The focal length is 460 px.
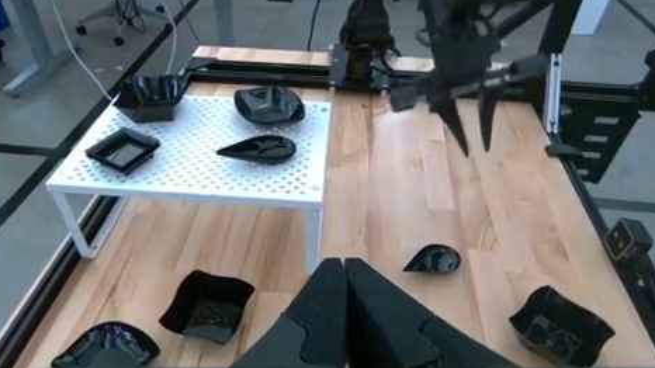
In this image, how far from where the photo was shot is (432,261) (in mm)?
595

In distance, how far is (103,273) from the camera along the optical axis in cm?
57.0

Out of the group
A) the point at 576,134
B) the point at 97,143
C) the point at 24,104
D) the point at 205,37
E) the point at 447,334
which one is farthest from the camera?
the point at 205,37

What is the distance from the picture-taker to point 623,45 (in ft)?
10.641

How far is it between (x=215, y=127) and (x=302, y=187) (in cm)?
16.7

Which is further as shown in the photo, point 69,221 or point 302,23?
point 302,23

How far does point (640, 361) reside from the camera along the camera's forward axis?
0.517m

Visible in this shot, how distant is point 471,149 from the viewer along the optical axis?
0.824 m

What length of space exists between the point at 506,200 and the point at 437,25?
0.312 m

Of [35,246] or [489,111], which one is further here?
[35,246]

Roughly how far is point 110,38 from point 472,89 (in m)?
3.152

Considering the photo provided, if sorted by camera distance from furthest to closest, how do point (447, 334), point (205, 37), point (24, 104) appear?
1. point (205, 37)
2. point (24, 104)
3. point (447, 334)

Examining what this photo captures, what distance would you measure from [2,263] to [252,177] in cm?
155.6

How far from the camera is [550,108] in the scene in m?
0.892

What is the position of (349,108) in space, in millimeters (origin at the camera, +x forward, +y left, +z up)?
(913, -41, 148)

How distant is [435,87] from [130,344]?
0.453 m

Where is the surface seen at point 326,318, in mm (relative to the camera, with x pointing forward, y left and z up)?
(73, 0, -22)

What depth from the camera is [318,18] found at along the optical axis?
3384 millimetres

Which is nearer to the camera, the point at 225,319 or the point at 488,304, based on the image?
the point at 225,319

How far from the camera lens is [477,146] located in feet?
2.732

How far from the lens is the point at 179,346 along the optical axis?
496mm

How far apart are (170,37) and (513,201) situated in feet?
9.731

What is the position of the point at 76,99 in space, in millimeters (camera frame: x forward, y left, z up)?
(2487, 1406, 476)
